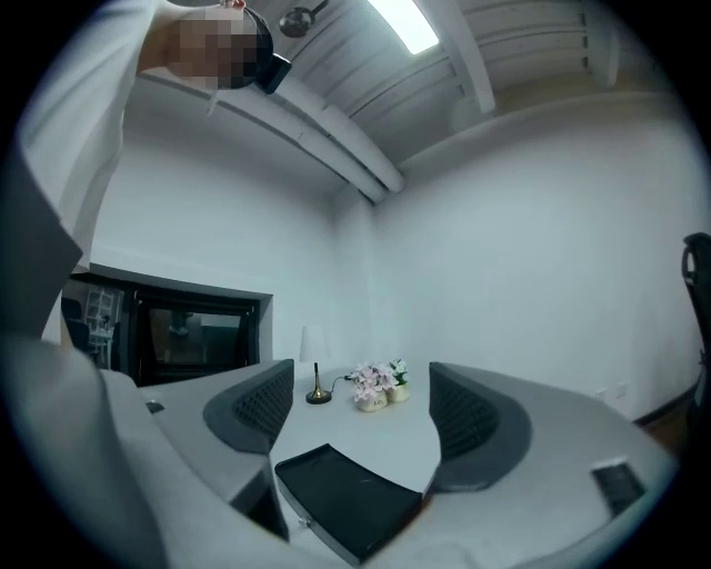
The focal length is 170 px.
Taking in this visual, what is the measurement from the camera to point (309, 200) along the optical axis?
1.570m

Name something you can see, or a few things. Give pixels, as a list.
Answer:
- tray (347, 501)

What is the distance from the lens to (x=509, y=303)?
82.2 centimetres

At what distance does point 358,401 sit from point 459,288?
3.128 ft

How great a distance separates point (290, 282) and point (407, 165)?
1.499m

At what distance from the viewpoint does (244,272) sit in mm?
983

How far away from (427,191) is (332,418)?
5.477 ft

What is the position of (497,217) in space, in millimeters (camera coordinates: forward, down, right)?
(901, -446, 963)

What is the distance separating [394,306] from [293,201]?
4.332ft

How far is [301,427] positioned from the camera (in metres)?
0.473

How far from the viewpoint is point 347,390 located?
85.2 centimetres

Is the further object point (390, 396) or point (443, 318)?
point (443, 318)

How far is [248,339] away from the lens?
44.15 inches

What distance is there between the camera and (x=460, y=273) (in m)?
1.058

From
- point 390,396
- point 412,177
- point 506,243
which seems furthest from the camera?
point 412,177

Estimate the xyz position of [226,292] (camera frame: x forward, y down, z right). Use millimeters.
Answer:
(945, 71, -871)

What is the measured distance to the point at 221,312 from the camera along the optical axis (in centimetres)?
101.9

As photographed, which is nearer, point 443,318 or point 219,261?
point 219,261
